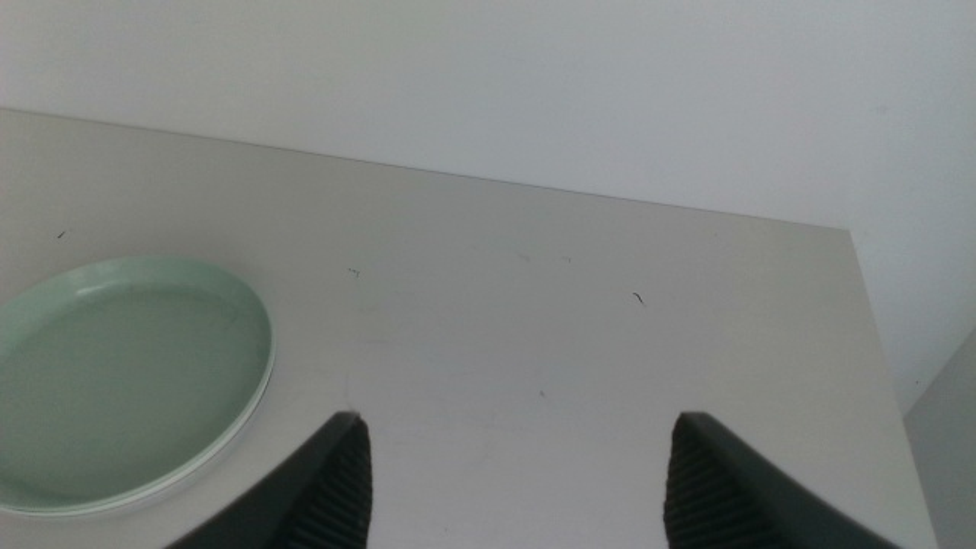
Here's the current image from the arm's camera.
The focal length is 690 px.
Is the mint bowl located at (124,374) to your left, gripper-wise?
Yep.
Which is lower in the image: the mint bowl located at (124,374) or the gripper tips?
In the image, the gripper tips appear lower than the mint bowl located at (124,374).
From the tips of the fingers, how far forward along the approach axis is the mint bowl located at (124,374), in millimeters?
The approach-axis offset between the TCP and the mint bowl located at (124,374) is 288 mm.
